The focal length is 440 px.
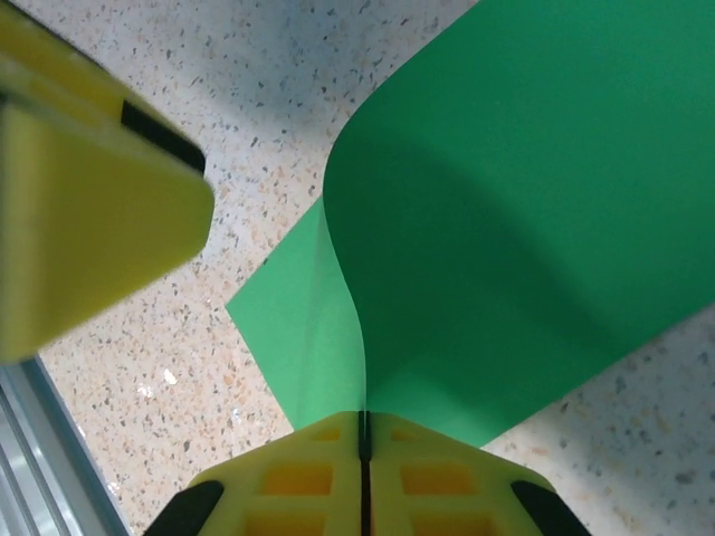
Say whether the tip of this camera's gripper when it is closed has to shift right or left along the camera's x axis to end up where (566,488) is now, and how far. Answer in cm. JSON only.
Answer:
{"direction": "right", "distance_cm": 5.2}

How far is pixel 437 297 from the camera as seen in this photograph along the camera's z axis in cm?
12.8

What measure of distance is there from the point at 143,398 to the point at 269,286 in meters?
0.096

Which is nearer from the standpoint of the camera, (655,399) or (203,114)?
(655,399)

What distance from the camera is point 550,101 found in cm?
11.3

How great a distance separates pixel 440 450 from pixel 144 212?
61mm

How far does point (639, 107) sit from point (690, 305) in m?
0.048

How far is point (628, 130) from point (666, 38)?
0.021 m

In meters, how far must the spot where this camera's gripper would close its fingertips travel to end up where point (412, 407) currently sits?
0.041

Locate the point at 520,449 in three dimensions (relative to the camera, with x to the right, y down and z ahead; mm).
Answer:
(44, 48, 118)

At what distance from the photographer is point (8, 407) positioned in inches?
10.94

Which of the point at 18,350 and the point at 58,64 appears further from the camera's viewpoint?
the point at 58,64

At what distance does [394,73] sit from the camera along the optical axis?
0.136m

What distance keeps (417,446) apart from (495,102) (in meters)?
0.094

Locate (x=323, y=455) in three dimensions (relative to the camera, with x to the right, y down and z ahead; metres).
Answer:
(-0.006, 0.029, 0.070)

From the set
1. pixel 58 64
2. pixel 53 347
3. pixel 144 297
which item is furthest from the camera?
pixel 53 347

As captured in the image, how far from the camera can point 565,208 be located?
111 mm

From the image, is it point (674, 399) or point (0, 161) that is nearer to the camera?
point (0, 161)

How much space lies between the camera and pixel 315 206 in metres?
0.154

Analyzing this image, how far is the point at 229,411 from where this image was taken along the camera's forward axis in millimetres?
176

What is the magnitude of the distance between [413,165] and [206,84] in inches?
4.24

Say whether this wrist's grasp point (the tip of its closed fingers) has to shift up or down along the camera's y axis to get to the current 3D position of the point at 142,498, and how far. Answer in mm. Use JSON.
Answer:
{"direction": "down", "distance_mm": 73}

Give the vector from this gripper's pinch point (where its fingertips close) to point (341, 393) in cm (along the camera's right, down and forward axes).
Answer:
(-0.7, 0.6, 5.5)

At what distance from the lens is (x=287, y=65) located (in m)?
0.162

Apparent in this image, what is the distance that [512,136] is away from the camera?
0.118 meters

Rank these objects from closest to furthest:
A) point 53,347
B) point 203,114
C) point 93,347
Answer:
point 203,114, point 93,347, point 53,347

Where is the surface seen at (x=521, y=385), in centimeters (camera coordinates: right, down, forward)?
(4.3, 3.0, 11.7)
